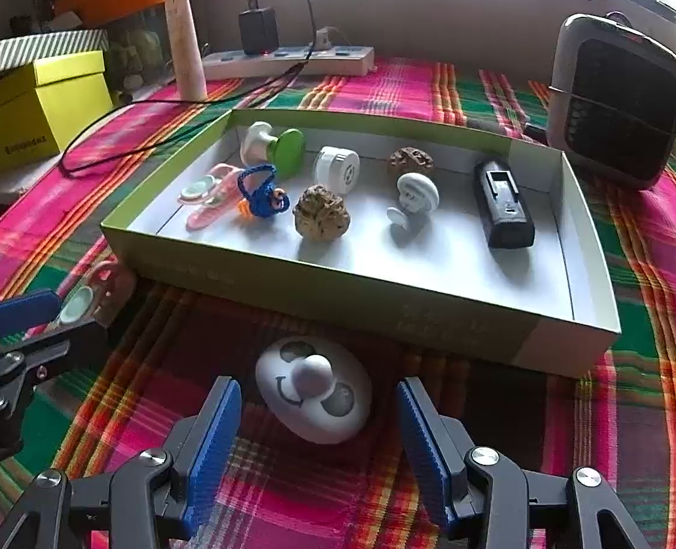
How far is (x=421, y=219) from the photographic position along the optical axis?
0.21m

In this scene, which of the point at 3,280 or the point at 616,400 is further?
the point at 3,280

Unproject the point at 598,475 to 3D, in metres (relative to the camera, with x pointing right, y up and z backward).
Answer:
(0.061, -0.044, -0.059)

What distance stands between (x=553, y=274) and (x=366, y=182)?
0.13 m

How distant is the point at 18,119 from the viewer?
0.30 metres

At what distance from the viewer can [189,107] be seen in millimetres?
367

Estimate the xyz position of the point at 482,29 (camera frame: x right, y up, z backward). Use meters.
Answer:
(0.236, 0.393, -0.460)

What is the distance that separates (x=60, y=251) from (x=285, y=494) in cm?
22.6

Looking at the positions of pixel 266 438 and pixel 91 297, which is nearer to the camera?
pixel 266 438

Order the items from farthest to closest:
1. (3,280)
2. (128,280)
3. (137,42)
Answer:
(137,42) > (3,280) > (128,280)

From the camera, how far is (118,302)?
16.4 centimetres

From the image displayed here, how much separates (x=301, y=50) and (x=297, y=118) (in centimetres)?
27.3

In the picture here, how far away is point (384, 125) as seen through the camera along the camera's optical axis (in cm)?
23.2

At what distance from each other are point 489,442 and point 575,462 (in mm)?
40

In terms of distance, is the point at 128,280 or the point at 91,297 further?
the point at 128,280

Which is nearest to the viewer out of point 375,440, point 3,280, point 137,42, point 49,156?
point 375,440

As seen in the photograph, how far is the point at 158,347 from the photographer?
0.504ft

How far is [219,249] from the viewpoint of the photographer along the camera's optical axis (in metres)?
0.14

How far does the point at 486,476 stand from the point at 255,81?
0.48m

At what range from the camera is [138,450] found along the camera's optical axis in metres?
0.12

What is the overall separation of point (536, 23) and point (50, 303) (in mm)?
683

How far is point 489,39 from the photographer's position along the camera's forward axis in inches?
18.38

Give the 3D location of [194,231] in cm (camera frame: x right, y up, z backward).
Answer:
(-8.4, 2.6, -20.5)
